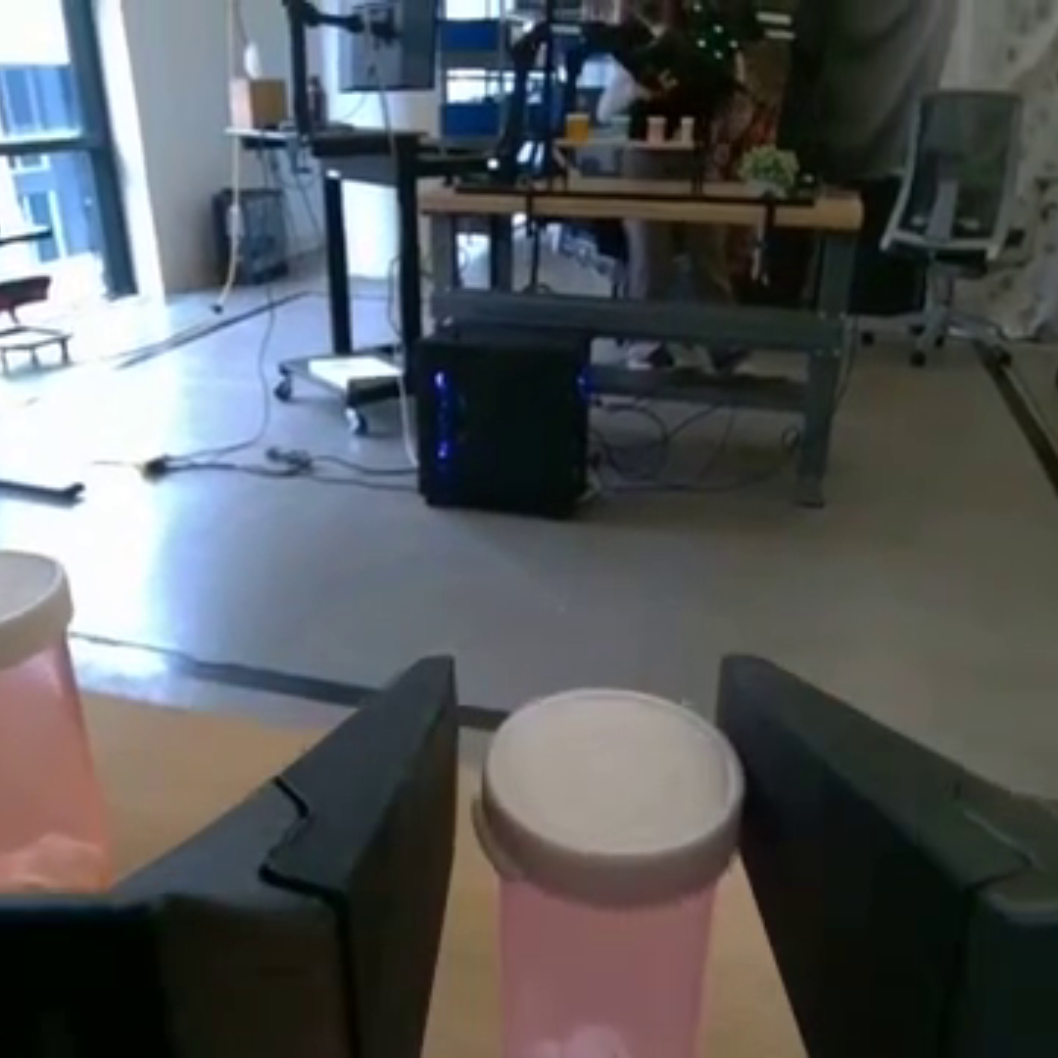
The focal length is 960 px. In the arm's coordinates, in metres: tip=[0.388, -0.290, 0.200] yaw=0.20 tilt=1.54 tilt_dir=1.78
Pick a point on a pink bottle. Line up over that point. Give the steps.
Pink bottle: pixel (606, 883)
Where the gripper would land: (606, 692)
Error right in the picture: about -0.002 m
Error up in the picture: about -0.025 m
Picture right, in the arm's axes = (cos(yaw), sin(yaw)) = (cos(0.20), sin(0.20)) = (0.980, 0.199)
Picture up, in the arm's axes = (-sin(yaw), cos(yaw)) = (-0.199, 0.980)
Move = error right * picture right + error up * picture up = -0.002 * (0.980, 0.199) + (-0.025) * (-0.199, 0.980) = (0.003, -0.025) m
Target = tip + move = (0.388, -0.290) + (0.003, -0.025) = (0.391, -0.315) m
Distance to move = sqrt(0.003^2 + (-0.025)^2) = 0.025 m
Already lined up (within 0.02 m)? 0.025 >= 0.02, so no
